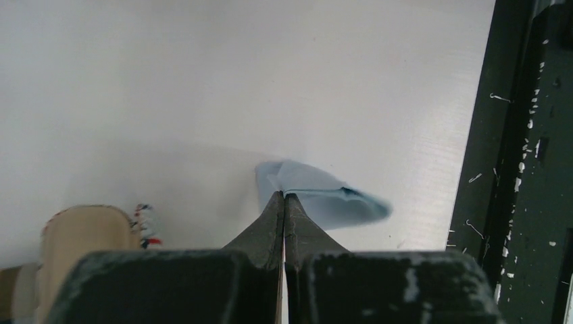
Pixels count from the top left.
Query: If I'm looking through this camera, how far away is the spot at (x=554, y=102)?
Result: 22.2 centimetres.
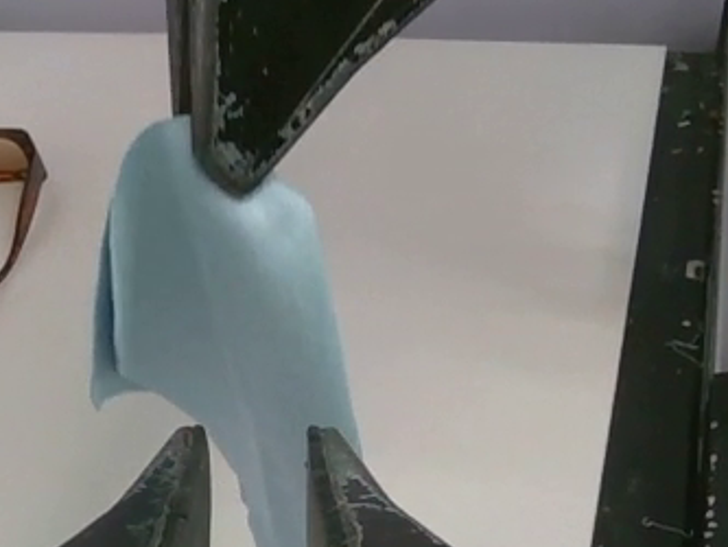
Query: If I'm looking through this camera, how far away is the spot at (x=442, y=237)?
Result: 52.9 centimetres.
